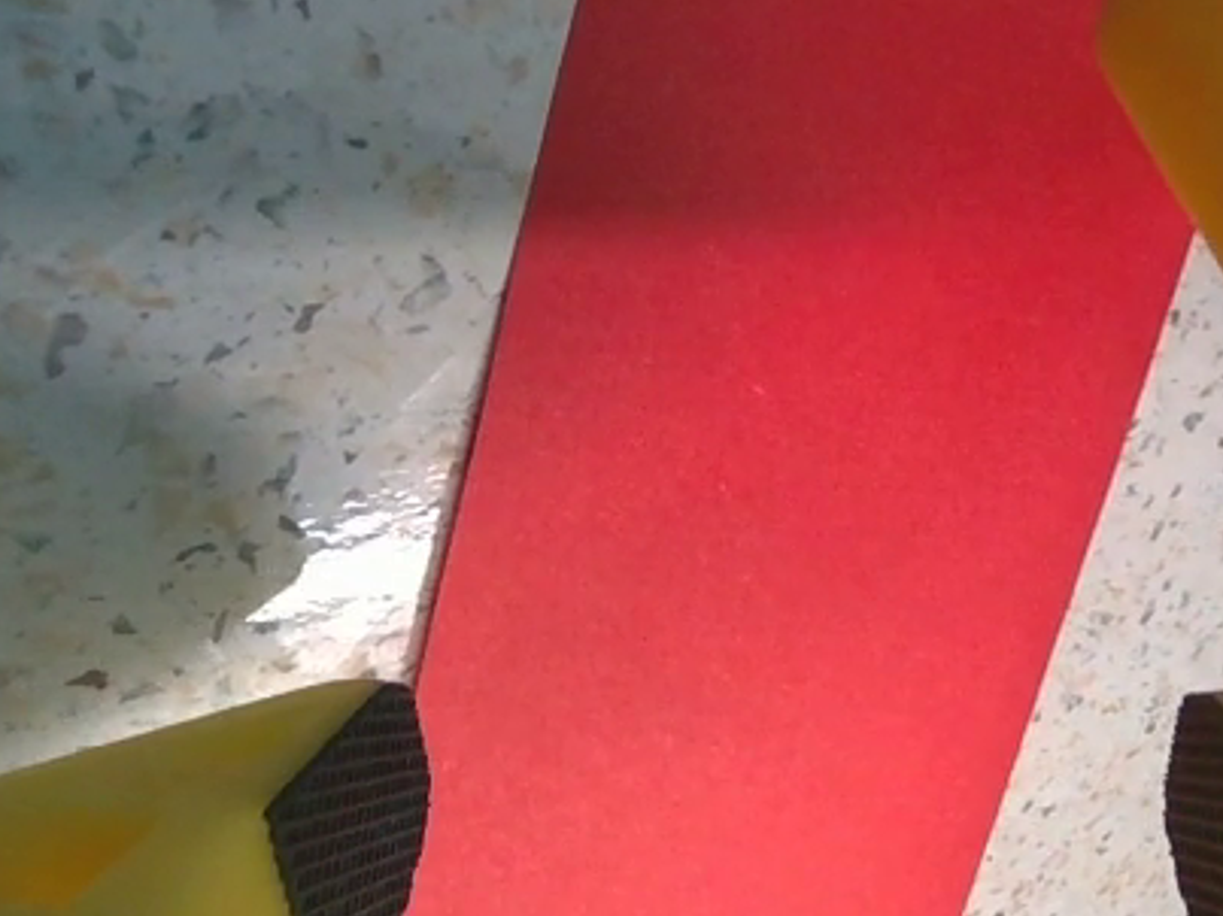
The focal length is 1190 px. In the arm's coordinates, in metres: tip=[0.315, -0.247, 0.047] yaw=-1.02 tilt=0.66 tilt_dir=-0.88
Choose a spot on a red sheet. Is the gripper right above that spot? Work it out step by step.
Red sheet: at (851, 250)
Spot straight below the gripper: (584, 541)
Gap right in the picture ~ 0.033 m
Gap up in the picture ~ 0.025 m
Picture right, in the arm's axes = (cos(yaw), sin(yaw)) = (cos(-1.02), sin(-1.02)) = (0.523, -0.852)
Picture up, in the arm's axes = (-sin(yaw), cos(yaw)) = (0.852, 0.523)
Move = gap right * picture right + gap up * picture up = 0.033 * (0.523, -0.852) + 0.025 * (0.852, 0.523) = (0.039, -0.015) m
Goal = tip + move = (0.315, -0.247) + (0.039, -0.015) = (0.354, -0.262) m
Length of the move = sqrt(0.039**2 + (-0.015)**2) = 0.042 m
Lined up (within 0.02 m)? 0.042 >= 0.02, so no
